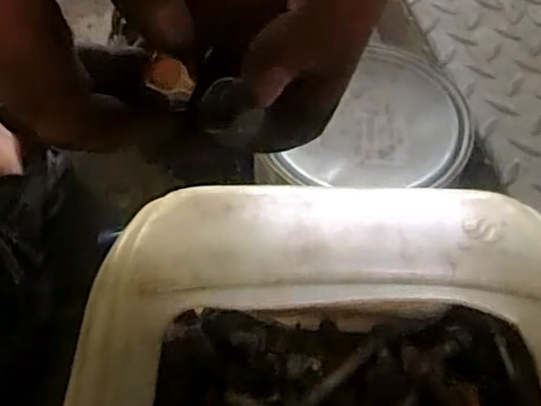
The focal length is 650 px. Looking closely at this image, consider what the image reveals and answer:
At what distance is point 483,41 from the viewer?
1.925 ft

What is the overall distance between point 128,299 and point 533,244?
21.1 centimetres

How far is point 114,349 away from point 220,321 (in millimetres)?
130

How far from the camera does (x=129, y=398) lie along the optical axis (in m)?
0.304

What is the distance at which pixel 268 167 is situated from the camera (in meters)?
0.467

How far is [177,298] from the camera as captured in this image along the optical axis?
1.048 feet

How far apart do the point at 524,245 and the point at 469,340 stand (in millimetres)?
115

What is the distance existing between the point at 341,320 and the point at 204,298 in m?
0.160

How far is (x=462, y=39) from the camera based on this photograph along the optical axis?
59.0 centimetres

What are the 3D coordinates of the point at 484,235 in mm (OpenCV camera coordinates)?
(109, 16, 342)

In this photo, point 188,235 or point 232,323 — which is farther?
point 232,323

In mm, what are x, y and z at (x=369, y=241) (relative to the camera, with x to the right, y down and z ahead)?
(50, 19, 335)

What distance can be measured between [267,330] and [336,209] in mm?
127

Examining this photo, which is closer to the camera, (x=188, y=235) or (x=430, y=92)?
(x=188, y=235)

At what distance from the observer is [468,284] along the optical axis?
1.027ft

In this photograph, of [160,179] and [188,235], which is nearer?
[188,235]

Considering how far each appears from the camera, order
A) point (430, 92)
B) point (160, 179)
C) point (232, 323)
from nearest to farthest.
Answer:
point (232, 323) → point (430, 92) → point (160, 179)

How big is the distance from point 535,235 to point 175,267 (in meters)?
0.191

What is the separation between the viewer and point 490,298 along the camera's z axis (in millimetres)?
308

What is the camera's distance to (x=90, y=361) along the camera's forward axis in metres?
0.328

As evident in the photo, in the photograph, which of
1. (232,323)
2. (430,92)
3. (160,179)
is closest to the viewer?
(232,323)

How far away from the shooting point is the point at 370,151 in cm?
46.9

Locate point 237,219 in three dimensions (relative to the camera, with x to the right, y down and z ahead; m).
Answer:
(-0.019, 0.008, 0.353)
